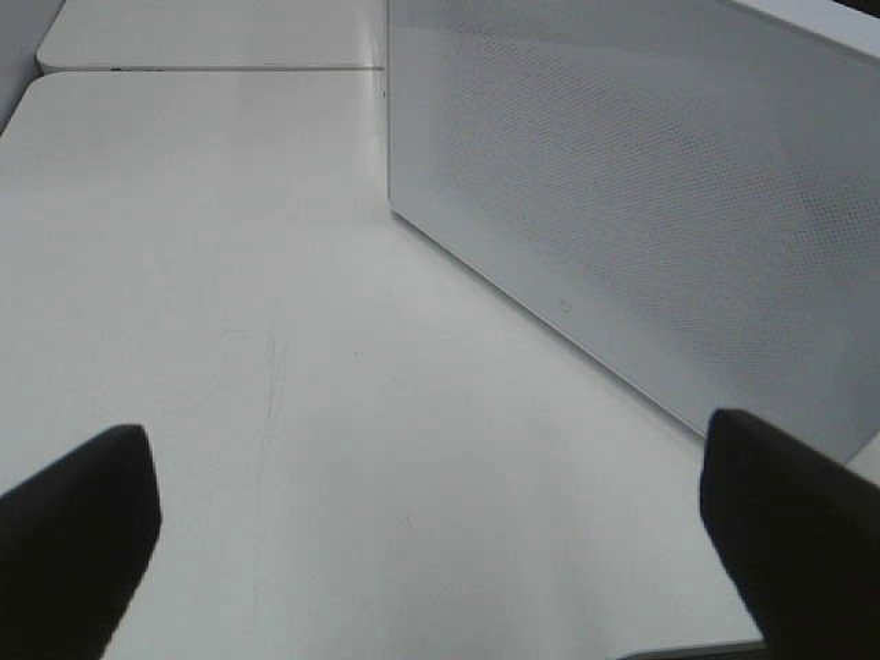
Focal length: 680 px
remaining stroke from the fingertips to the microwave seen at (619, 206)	256 mm.
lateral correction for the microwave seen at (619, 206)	Right.
